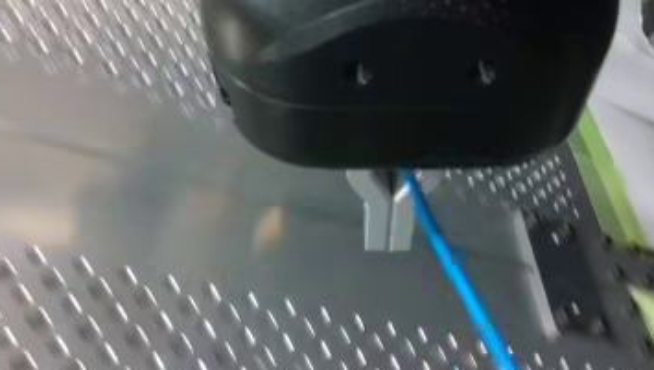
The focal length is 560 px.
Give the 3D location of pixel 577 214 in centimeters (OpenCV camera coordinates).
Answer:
(20.5, 2.4, 45.2)

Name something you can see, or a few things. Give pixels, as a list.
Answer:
- blue cable (467,293)

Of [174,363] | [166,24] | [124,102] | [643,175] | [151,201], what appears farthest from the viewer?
[643,175]

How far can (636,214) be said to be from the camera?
19.14 inches

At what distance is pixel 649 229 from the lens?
1.568 feet

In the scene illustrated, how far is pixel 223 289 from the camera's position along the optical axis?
28.7cm

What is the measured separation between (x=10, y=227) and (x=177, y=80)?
147 mm

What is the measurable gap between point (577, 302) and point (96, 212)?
1.017ft

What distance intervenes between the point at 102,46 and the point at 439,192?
245 mm

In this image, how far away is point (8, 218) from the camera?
0.270 meters

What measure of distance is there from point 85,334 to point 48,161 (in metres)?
0.100

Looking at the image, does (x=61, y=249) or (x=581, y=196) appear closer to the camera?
(x=61, y=249)

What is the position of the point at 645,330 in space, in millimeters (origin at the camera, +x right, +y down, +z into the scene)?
(228, 104, 391)

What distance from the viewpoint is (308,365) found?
27.8cm

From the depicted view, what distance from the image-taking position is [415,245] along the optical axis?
1.180 feet

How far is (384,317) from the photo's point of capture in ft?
1.029

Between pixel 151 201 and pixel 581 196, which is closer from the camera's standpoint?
pixel 151 201

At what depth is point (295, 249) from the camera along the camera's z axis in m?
0.321
